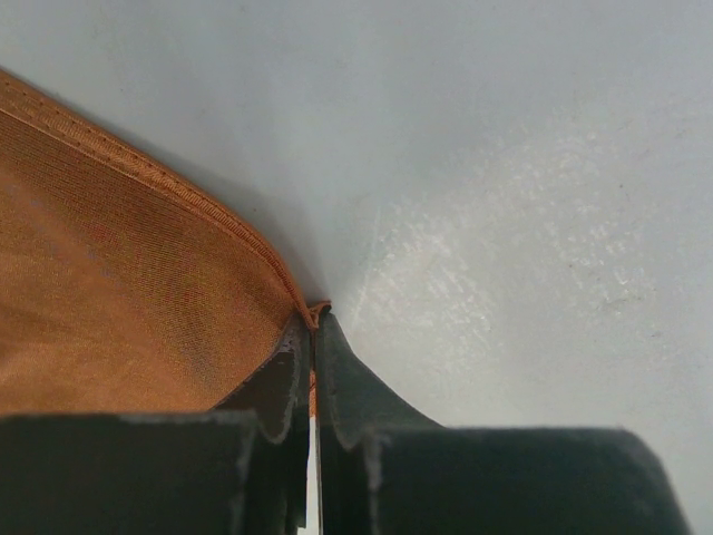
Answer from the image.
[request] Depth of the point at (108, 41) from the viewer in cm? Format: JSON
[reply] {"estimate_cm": 9.9}
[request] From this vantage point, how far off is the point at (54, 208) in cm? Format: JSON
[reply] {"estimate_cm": 12.1}
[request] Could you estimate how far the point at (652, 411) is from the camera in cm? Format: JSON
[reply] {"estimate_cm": 18.6}
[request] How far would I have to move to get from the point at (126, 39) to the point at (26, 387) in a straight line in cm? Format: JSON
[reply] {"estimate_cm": 13.9}
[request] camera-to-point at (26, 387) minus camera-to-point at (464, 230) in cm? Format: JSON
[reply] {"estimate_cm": 3.6}
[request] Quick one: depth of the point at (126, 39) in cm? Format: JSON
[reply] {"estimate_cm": 9.9}
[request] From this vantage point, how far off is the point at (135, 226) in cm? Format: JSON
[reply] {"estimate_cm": 12.7}
